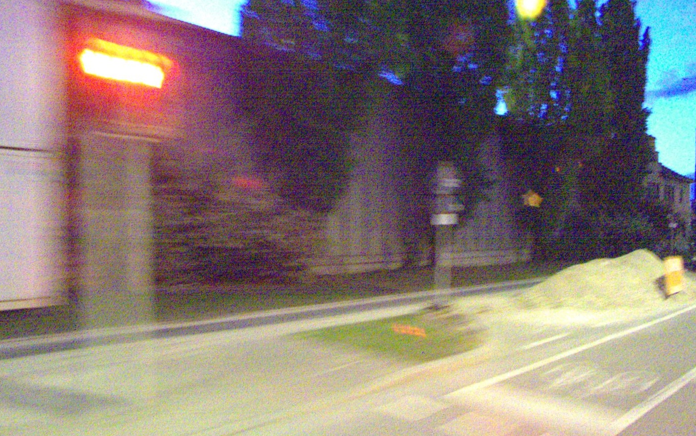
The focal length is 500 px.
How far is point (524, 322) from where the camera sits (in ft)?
32.0

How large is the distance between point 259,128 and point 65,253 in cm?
683

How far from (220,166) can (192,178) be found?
0.82 metres

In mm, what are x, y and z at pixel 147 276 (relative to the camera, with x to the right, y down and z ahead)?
(-5199, 1455, 12457)

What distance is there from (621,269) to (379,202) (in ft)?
31.5

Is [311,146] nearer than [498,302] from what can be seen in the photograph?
No

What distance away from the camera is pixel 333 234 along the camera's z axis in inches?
762

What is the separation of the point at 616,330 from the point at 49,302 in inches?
429

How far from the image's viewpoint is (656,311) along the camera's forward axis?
11116 mm

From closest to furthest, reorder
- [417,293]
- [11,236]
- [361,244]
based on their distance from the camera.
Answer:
[11,236] → [417,293] → [361,244]

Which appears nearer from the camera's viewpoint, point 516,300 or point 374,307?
point 374,307

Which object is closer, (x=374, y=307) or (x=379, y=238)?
(x=374, y=307)

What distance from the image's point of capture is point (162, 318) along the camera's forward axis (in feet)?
27.7

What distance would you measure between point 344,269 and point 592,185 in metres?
23.4

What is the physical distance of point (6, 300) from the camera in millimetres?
7675

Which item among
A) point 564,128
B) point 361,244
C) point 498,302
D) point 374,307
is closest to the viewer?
point 374,307

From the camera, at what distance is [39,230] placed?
1199cm

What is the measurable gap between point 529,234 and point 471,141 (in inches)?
473

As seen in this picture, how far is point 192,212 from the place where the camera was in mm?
12929

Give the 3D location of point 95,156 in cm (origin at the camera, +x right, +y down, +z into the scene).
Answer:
(-677, -159, 1281)

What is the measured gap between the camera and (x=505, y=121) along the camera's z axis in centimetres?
2822

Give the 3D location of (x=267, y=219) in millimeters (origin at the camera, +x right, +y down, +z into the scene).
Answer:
(-2392, 33, 14599)

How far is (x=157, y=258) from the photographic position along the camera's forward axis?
12.7m
